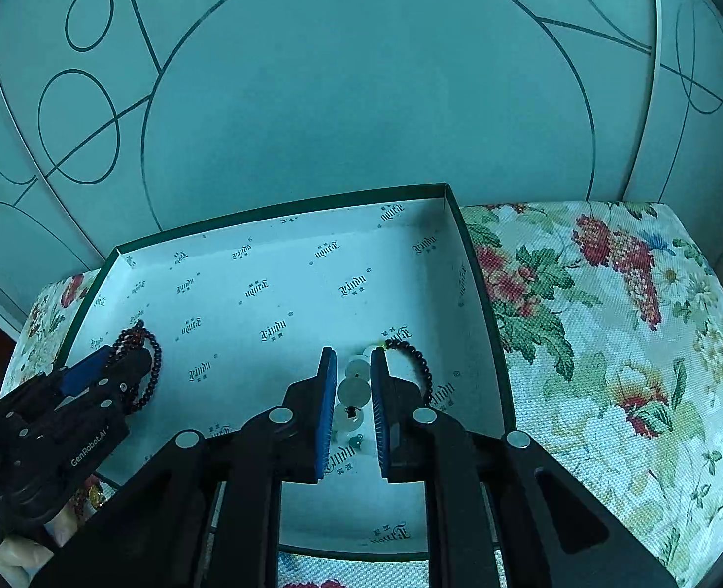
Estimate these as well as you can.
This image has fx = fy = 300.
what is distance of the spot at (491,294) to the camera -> That's 18.0 centimetres.
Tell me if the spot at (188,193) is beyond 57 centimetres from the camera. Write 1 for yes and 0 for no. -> 0
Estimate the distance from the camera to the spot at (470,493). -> Estimated at 5.2 centimetres.
